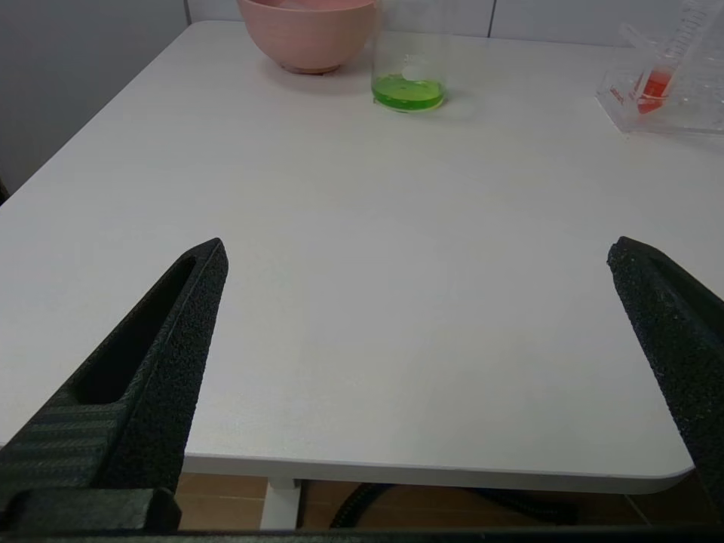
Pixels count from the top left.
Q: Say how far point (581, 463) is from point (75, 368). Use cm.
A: 25 centimetres.
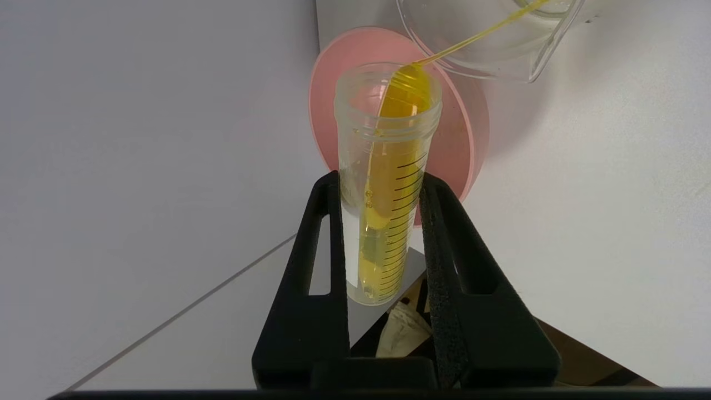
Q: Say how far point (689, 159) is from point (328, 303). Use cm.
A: 25 centimetres.
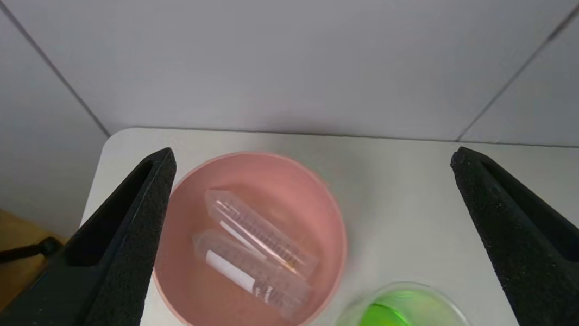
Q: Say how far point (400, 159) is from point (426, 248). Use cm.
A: 10 centimetres.
